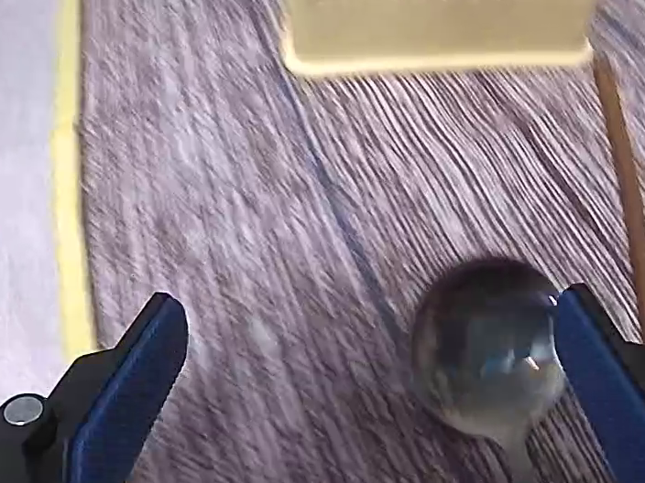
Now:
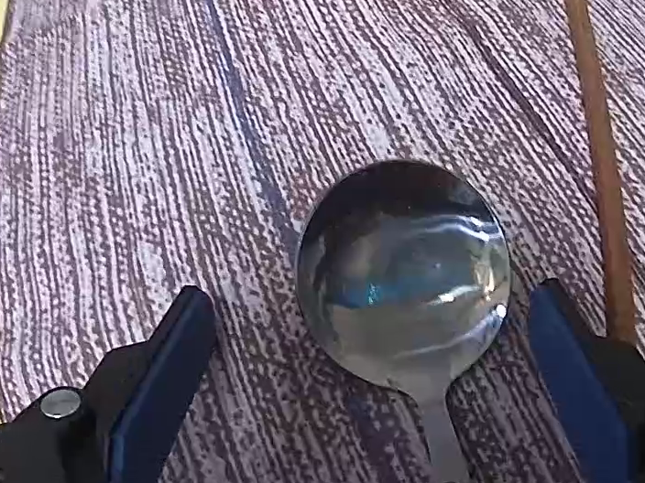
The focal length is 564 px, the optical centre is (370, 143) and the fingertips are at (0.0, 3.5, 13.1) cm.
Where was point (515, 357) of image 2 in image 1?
[575, 407]
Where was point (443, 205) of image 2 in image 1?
[514, 288]
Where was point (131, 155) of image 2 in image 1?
[233, 241]
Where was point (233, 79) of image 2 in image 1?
[320, 172]
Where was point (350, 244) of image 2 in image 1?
[443, 326]
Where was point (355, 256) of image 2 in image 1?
[447, 335]
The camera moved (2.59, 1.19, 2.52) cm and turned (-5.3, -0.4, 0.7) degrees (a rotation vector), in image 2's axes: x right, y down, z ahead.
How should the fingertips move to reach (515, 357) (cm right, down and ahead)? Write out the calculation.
Same point in image 1: (575, 407)
Lens distortion: too large to triangulate
Estimated depth: about 11.6 cm
Right of the camera: about 3.2 cm
Down from the camera: about 4.8 cm
From the fingertips = (right, down, depth) - fingertips = (3.2, 4.8, 11.6) - (0.0, 3.5, 13.1) = (3.2, 1.3, -1.5) cm
Between the fingers? maybe
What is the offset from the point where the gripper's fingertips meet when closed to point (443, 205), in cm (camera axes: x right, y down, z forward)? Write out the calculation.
Same point in image 1: (514, 288)
Lens distortion: too large to triangulate
Estimated depth: about 11.6 cm
Right of the camera = (x - centre x) * depth / focal length = (443 - 370) * 11.6 / 564 = 1.5 cm
Down from the camera = (y - centre y) * depth / focal length = (205 - 143) * 11.6 / 564 = 1.3 cm
From the fingertips = (right, down, depth) - fingertips = (1.5, 1.3, 11.6) - (0.0, 3.5, 13.1) = (1.5, -2.2, -1.5) cm
Between the fingers? no
